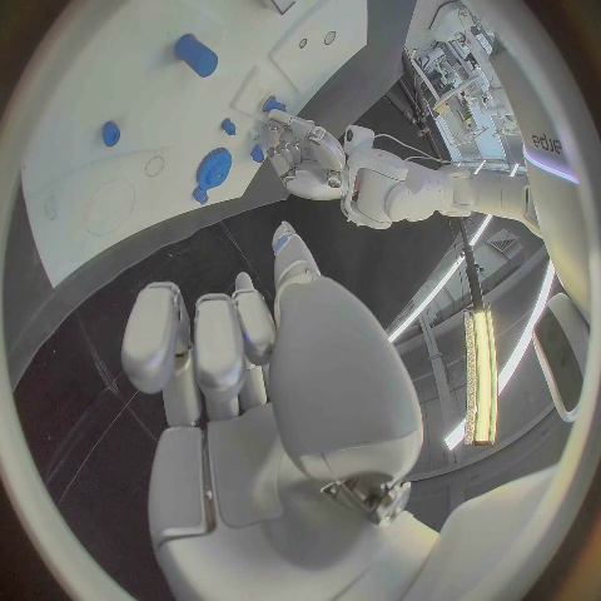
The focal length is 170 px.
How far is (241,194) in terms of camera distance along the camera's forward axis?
38.7cm

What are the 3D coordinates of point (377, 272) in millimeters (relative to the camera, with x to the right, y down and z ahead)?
(588, -159, 1114)

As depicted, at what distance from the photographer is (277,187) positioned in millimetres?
562

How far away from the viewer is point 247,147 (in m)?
0.248

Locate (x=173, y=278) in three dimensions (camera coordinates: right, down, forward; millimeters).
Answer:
(-586, -83, 691)

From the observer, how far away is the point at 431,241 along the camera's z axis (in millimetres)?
1047

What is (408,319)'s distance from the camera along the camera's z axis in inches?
83.84

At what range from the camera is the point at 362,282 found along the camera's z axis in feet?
3.719

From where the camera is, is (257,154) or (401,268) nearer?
(257,154)

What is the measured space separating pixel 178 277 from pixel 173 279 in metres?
0.028

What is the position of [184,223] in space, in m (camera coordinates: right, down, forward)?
(-0.215, -0.120, 0.277)

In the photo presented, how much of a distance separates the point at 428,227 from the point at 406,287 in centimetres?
42.3

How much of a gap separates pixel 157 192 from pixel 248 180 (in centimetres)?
24.3

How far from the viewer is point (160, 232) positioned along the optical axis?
0.226m

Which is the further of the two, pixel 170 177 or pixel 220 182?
pixel 220 182

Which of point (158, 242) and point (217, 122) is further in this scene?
point (158, 242)

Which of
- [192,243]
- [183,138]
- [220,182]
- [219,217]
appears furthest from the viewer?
[192,243]

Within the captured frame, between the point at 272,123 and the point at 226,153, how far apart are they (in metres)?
0.087

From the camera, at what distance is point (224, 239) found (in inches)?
37.08

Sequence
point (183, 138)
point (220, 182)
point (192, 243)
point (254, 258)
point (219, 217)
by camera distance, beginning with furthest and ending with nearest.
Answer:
1. point (254, 258)
2. point (192, 243)
3. point (219, 217)
4. point (220, 182)
5. point (183, 138)

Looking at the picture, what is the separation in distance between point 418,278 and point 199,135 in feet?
4.872

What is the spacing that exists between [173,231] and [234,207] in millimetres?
197

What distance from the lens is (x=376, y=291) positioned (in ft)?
3.796
